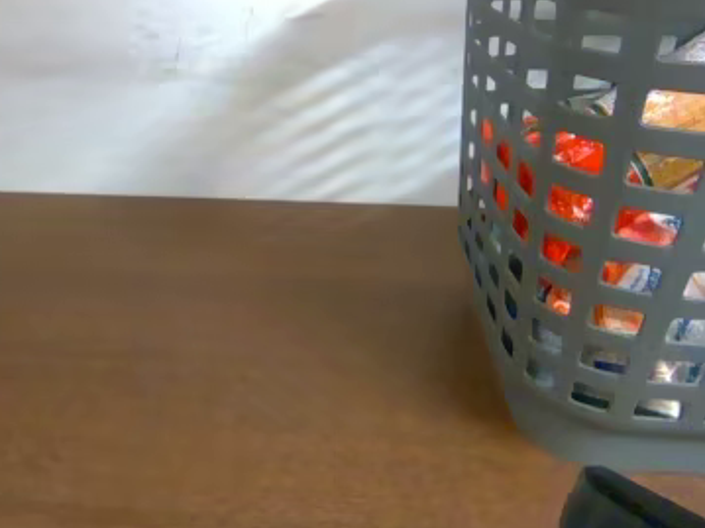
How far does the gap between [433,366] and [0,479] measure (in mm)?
257

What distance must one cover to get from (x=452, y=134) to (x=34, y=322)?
0.395 meters

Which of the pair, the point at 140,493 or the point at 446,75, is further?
the point at 446,75

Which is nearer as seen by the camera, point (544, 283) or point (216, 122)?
point (544, 283)

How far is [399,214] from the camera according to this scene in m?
0.611

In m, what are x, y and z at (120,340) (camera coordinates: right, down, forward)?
(-0.155, 0.051, 0.408)

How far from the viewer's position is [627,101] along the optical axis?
0.789ft

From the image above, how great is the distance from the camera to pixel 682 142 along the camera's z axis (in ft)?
0.789

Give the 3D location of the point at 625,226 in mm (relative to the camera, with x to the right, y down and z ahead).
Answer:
(109, -15, 278)

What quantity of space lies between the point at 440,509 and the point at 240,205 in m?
0.379

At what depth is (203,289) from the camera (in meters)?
0.471

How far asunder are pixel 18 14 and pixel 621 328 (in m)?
0.543

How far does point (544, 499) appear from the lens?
32.2cm

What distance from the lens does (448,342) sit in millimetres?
434

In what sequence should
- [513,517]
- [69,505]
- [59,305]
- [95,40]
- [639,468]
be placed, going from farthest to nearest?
[95,40] → [59,305] → [639,468] → [513,517] → [69,505]

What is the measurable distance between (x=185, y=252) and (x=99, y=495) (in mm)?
260

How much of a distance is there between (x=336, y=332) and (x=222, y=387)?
0.306 ft

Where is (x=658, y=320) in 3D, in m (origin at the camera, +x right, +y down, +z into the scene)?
(0.126, 0.024, 0.285)

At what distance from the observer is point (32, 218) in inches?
22.06

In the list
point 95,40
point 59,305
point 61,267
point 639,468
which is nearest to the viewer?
point 639,468

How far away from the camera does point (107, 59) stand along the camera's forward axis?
561 mm

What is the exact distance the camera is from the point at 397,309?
0.467m

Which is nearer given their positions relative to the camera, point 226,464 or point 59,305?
point 226,464
